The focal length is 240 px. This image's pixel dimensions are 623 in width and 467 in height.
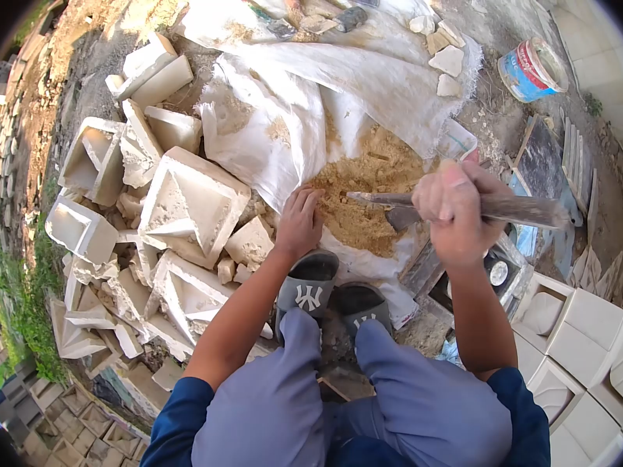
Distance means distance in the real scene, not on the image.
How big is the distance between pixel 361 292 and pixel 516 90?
0.783m

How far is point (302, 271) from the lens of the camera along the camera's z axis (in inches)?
19.81

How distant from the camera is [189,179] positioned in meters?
0.409

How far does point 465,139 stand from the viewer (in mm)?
498

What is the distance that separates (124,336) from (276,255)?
501 millimetres

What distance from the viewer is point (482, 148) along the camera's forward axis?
19.70 inches

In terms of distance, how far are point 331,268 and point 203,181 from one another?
0.327 m

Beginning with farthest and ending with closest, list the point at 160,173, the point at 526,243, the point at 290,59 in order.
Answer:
the point at 526,243, the point at 290,59, the point at 160,173

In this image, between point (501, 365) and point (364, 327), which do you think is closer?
point (501, 365)

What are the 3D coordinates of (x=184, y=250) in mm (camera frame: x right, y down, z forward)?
(-282, 37, 481)

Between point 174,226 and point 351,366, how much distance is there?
561 millimetres

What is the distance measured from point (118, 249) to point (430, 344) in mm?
977

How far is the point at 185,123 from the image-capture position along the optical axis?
43.3 cm

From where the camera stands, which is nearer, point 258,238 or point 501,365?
point 501,365

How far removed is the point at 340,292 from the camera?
1.771 feet

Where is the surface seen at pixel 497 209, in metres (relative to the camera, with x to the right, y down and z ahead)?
(0.120, -0.017, 0.121)

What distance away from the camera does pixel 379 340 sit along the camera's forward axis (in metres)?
0.397

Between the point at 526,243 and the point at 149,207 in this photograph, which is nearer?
the point at 149,207

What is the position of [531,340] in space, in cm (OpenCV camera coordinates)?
(68.5, 32.9, 45.1)

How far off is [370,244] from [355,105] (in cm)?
32.0

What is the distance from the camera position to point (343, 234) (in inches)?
20.69

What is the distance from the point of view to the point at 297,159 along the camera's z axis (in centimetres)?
48.6

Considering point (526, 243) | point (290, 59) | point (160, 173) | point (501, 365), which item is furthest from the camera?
point (526, 243)
